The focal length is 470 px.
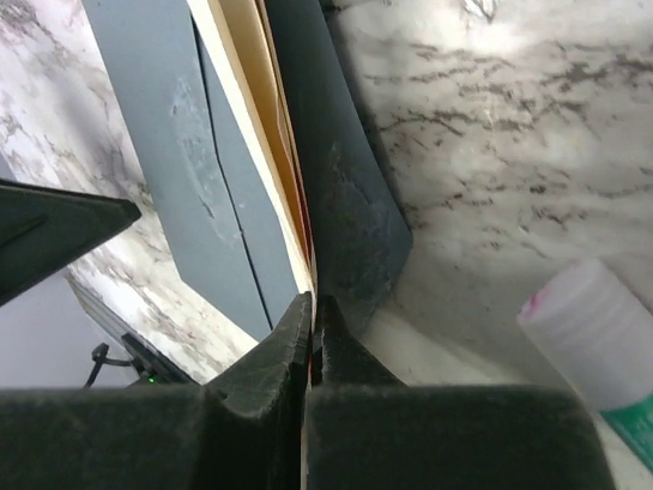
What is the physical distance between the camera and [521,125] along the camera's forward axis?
0.09 m

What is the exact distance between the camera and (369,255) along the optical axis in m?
0.14

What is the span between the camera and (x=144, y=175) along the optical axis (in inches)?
9.58

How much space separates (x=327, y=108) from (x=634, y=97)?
0.07 m

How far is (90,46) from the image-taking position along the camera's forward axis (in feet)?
0.70

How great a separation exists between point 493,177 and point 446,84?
0.02 metres

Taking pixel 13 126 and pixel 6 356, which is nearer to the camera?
pixel 13 126

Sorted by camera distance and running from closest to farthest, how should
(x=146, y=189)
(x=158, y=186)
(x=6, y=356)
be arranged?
1. (x=158, y=186)
2. (x=146, y=189)
3. (x=6, y=356)

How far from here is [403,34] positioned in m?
0.10

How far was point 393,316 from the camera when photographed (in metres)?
0.15

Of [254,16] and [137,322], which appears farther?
[137,322]

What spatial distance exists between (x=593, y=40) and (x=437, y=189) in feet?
0.15

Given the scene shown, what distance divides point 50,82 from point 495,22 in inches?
11.23

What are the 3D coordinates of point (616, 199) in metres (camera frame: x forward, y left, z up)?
(0.083, -0.053, 0.008)

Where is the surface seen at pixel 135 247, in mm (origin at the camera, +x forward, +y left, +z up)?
(333, 134, -2)

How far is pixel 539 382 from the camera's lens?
0.394ft

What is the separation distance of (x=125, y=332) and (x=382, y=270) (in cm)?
49.8

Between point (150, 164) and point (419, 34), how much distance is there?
170 millimetres

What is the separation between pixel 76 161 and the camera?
0.33m

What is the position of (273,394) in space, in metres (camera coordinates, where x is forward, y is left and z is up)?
(0.074, 0.008, -0.023)

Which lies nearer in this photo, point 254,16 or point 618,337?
point 618,337

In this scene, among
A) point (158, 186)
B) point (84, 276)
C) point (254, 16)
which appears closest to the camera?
point (254, 16)

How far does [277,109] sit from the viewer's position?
0.12 meters
